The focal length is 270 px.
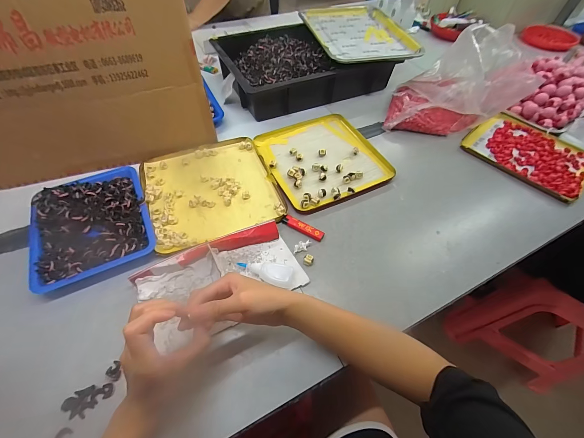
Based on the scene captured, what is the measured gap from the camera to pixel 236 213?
0.506 meters

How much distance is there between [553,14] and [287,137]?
121.1 cm

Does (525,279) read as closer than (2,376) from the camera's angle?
No

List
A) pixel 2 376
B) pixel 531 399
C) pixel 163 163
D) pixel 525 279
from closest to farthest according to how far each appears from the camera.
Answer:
pixel 2 376, pixel 163 163, pixel 525 279, pixel 531 399

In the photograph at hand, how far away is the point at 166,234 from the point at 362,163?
1.368ft

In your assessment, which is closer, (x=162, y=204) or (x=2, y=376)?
(x=2, y=376)

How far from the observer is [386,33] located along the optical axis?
78.6 centimetres

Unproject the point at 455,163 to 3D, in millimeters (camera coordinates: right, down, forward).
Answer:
(365, -124, 607)

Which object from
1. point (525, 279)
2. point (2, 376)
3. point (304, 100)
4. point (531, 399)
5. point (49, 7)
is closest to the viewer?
point (2, 376)

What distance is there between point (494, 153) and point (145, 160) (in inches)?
30.35

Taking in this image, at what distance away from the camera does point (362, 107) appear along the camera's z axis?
717 millimetres

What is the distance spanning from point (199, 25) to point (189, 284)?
98.0cm

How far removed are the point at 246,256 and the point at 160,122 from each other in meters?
0.329

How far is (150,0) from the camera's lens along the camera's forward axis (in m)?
0.429

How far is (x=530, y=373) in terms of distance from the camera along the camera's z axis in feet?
3.165

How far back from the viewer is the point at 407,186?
0.560 meters

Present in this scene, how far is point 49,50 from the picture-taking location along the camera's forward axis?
41.8 centimetres

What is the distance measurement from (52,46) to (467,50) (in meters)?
0.756

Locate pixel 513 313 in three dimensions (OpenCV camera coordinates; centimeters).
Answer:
(76.7, 32.7, 94.0)

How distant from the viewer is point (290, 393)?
1.143 ft

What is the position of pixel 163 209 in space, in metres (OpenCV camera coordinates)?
(-0.235, -0.018, 0.498)

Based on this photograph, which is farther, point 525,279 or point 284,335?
point 525,279

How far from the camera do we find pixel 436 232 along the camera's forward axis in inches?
19.37
